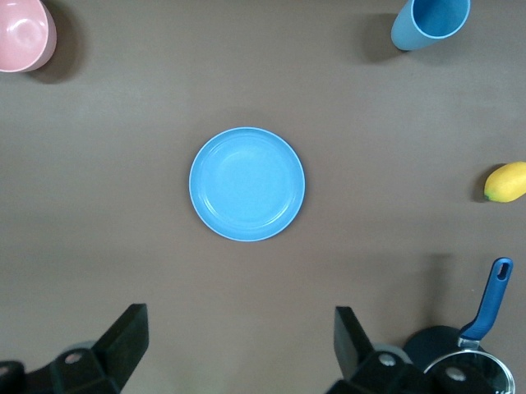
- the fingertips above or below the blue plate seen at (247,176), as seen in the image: below
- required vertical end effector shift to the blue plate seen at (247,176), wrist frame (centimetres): 5.1 up
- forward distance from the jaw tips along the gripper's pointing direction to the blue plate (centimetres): 40.8
